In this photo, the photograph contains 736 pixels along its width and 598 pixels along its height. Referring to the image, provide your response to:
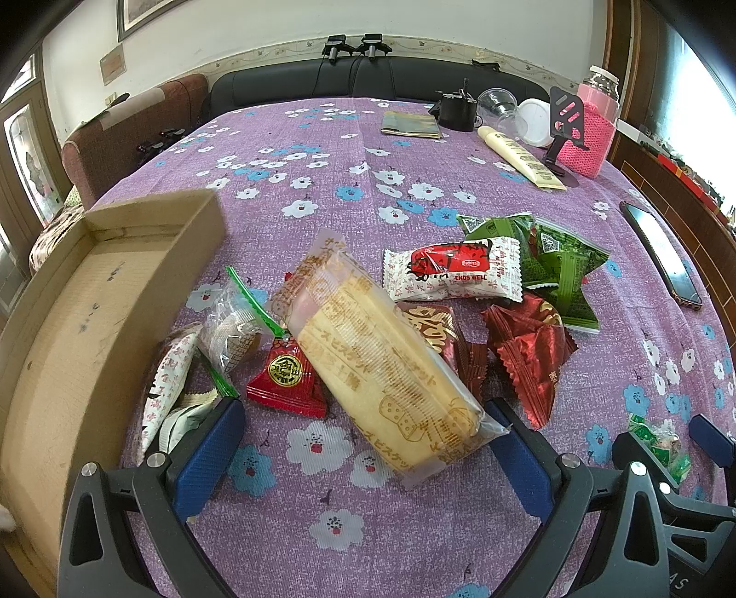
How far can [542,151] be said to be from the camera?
0.319 m

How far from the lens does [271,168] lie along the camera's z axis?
0.794ft

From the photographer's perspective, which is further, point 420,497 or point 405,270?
point 405,270

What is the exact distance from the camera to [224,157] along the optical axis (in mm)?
284

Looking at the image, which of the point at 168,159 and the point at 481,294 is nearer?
the point at 481,294

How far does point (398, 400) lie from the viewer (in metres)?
0.085

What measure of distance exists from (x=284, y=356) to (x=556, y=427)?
4.99 inches

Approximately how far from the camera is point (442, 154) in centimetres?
27.1

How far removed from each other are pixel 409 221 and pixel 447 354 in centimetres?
12.0

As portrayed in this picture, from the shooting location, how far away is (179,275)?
132 millimetres

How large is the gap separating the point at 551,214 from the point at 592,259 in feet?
0.364

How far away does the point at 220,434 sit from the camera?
84mm

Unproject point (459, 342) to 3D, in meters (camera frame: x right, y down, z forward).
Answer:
(0.035, 0.009, 0.100)

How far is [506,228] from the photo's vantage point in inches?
5.31

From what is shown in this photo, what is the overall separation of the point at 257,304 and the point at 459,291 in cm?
9.2

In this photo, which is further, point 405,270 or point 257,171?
point 257,171

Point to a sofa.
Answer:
(138,134)

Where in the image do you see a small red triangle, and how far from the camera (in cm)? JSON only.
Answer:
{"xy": [285, 382], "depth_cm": 10.4}

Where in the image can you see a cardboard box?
(83, 322)

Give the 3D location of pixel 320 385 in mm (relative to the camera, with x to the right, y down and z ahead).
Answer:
(-17, 27, 108)
